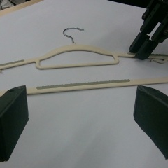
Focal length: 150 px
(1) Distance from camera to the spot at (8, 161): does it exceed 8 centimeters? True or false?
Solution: True
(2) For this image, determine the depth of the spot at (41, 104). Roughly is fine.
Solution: 0.21 meters or so.
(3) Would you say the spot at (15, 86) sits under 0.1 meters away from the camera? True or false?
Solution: False
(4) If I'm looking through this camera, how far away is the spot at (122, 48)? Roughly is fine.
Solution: Estimated at 0.33 meters.
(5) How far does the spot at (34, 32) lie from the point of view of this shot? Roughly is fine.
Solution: The camera is 0.36 meters from the spot at (34, 32).
